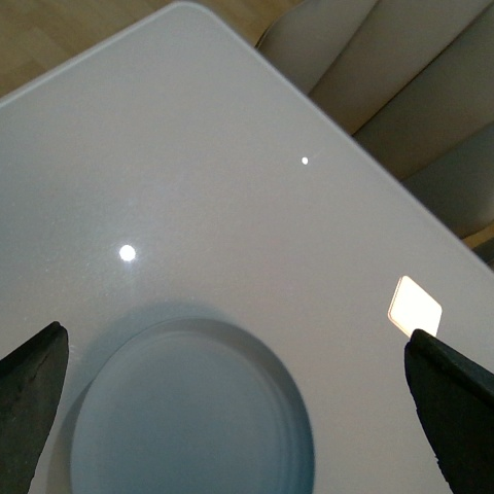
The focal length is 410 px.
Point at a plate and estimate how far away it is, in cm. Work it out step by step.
Position in the image: (193, 413)
Opposite edges: (75, 406), (304, 406)
Size in pixels = 304 − 75 = 229 px
True size ≈ 19.1 cm
Distance = focal length × true size / size in pixels = 410 × 19.1 / 229 = 34.2 cm
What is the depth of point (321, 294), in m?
0.455
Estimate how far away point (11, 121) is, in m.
0.391
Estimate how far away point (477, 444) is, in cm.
7.7
